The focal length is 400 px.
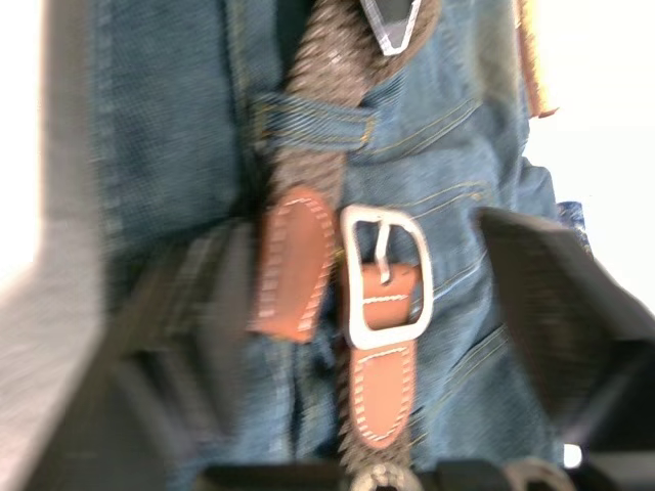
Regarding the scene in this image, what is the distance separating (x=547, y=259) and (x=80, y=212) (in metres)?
0.10

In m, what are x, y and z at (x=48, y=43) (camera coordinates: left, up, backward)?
(0.062, 0.044, -0.089)

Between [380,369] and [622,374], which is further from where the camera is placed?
[380,369]

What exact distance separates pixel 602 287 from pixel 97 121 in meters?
0.11

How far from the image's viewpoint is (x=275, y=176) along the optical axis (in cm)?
10.4

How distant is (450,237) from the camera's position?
0.20 m

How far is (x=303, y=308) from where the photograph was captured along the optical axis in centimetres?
10.5

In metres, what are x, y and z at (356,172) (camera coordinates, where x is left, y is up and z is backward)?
(-0.011, 0.026, -0.154)

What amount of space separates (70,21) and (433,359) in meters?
0.16

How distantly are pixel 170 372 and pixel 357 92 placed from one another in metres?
0.10

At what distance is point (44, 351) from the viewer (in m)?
0.08

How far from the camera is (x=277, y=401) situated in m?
0.10

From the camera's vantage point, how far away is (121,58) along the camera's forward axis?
9.2cm

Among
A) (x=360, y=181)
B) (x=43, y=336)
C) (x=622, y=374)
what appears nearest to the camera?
(x=622, y=374)

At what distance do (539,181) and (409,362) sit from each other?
10.51 inches

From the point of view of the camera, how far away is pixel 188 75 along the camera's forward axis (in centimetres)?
10.0

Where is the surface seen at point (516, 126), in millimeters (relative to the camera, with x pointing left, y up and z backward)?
(-138, 84, -292)

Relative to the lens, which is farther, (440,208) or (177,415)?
(440,208)

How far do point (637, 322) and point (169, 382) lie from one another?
2.92 inches

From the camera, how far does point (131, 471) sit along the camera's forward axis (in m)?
0.06

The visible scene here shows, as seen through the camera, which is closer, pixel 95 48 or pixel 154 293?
pixel 154 293

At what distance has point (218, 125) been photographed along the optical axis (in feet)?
0.34

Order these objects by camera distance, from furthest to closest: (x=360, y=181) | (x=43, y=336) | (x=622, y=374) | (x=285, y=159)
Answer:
1. (x=360, y=181)
2. (x=285, y=159)
3. (x=43, y=336)
4. (x=622, y=374)
